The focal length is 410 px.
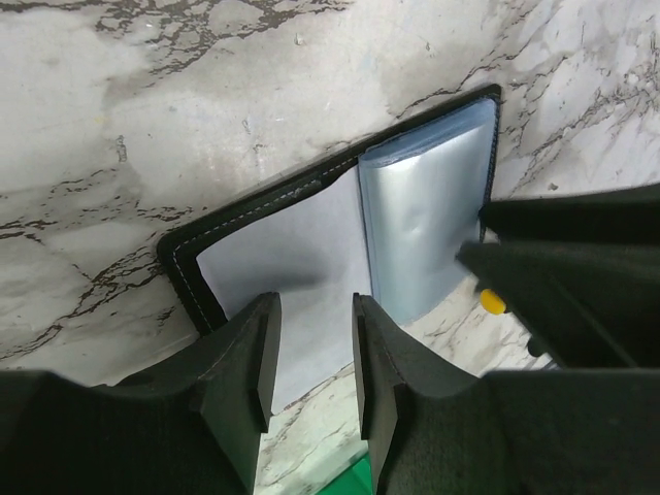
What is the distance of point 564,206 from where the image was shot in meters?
0.181

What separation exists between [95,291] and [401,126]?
0.397 ft

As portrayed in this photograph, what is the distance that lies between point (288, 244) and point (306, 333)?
49 millimetres

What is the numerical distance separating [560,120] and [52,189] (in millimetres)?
255

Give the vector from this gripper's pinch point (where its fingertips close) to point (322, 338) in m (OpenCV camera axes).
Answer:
(0.002, 0.021, 0.036)

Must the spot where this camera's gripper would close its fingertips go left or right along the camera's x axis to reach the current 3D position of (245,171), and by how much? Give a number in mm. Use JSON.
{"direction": "left", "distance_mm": 21}

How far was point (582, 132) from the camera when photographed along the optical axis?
263 millimetres

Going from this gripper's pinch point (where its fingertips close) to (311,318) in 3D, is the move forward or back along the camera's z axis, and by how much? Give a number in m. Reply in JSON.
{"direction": "forward", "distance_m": 0.025}

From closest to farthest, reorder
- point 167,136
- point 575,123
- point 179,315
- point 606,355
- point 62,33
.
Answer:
1. point 62,33
2. point 167,136
3. point 179,315
4. point 606,355
5. point 575,123

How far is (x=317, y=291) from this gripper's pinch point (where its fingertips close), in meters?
0.019

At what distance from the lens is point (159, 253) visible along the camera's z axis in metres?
0.121

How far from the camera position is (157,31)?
9.6 cm

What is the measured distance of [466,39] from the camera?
160 millimetres

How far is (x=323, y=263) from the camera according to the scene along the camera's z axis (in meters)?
0.163

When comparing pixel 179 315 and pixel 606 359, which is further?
pixel 606 359

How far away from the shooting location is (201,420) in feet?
0.215

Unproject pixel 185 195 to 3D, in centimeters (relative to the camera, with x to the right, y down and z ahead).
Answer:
(-4.4, -1.7, 11.9)

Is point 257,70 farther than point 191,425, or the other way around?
point 257,70

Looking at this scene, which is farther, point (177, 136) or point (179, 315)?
point (179, 315)

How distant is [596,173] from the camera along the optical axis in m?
0.311

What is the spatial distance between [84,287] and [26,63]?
0.057m

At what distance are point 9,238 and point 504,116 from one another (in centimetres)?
20.4

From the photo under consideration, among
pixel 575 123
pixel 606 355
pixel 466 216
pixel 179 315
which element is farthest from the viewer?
pixel 575 123

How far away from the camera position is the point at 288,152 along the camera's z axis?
134 millimetres

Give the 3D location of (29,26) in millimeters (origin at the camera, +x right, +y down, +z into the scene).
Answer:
(-62, -46, 82)

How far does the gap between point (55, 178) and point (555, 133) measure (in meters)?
0.253

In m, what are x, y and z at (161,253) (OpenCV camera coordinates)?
(-0.052, 0.000, 0.121)
